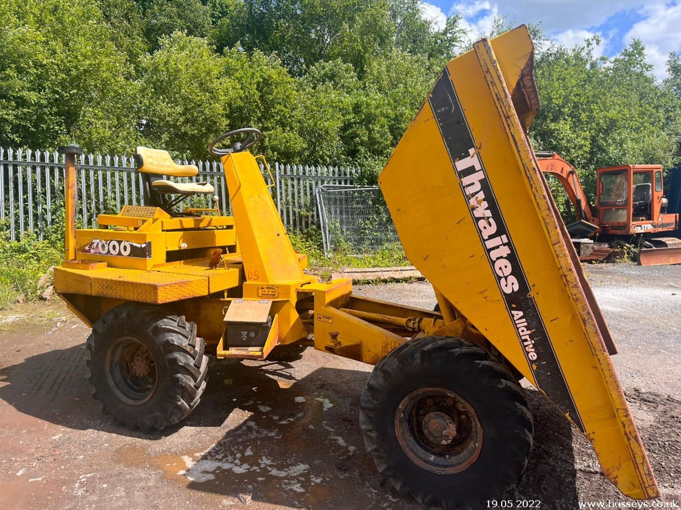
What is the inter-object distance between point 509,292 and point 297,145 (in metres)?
11.5

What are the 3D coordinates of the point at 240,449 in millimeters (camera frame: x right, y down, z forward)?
(-714, 1392, 3355)

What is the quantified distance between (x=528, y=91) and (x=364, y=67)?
22.4 m

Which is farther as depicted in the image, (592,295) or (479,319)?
(592,295)

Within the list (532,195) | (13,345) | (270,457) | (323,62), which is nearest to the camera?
(532,195)

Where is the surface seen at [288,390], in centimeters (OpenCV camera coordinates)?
(-49, 128, 443)

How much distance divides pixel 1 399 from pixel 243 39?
2711 cm

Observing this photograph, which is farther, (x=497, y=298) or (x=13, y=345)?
(x=13, y=345)

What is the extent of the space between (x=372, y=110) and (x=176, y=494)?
1275cm

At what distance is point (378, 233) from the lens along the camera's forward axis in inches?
458

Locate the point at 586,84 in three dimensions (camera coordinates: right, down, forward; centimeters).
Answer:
(1016, -708, 1939)

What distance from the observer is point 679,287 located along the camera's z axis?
31.5 ft

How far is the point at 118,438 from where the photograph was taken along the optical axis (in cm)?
350

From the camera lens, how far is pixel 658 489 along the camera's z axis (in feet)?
7.42

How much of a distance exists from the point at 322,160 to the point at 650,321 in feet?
31.1

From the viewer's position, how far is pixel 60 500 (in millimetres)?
2750

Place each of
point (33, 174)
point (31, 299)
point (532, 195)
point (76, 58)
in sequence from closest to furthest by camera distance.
point (532, 195) < point (31, 299) < point (33, 174) < point (76, 58)

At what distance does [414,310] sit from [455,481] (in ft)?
5.06

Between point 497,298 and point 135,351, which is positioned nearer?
point 497,298

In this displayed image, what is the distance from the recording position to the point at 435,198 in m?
2.71

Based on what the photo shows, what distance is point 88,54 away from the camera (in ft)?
40.9

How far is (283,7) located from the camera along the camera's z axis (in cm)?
2681

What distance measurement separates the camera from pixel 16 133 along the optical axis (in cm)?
1125
